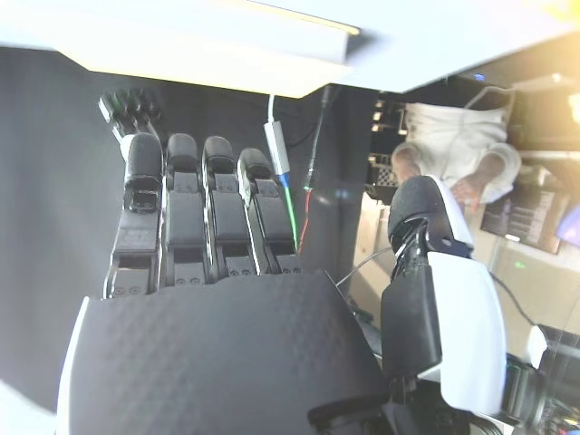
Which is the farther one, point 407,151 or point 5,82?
point 407,151

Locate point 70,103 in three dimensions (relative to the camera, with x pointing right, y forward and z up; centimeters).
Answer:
(-40.1, 50.2, 23.7)

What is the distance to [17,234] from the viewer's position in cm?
51.0

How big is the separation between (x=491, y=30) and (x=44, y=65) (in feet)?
2.109

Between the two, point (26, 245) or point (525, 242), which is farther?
point (525, 242)

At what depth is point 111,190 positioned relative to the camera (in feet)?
1.906

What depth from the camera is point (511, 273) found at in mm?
1710

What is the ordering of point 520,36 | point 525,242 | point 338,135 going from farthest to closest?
point 525,242 > point 338,135 > point 520,36

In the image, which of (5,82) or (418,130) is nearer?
(5,82)

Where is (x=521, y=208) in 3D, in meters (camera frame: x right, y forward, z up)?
(1.310, 1.615, 0.152)

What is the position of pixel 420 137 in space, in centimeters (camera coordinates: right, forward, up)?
(50.7, 114.8, 39.1)

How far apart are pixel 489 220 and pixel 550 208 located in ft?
1.201

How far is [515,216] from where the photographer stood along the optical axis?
5.403 ft

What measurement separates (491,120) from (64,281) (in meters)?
1.425

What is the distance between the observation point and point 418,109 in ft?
3.672

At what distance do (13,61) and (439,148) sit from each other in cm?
125.1

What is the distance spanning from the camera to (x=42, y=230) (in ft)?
1.770

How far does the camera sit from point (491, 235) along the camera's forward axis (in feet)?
5.906

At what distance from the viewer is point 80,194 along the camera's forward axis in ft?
1.832

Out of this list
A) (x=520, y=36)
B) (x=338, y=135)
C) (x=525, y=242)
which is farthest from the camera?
(x=525, y=242)

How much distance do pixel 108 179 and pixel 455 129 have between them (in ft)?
3.794

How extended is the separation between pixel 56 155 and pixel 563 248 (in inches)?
81.08

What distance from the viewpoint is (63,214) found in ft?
1.820
